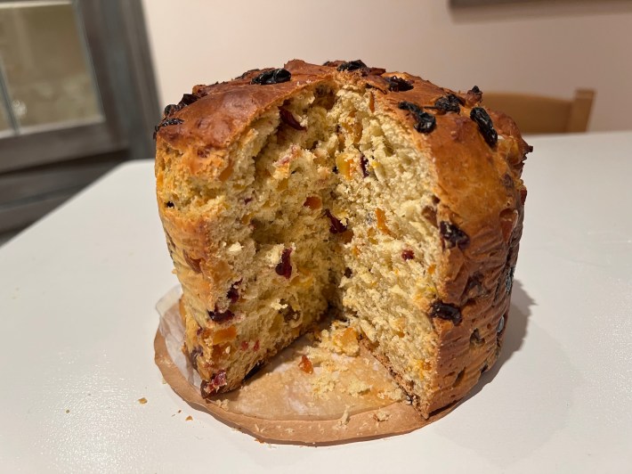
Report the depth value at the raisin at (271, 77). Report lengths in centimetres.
around 34.1 centimetres
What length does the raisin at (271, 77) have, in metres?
around 0.019 metres
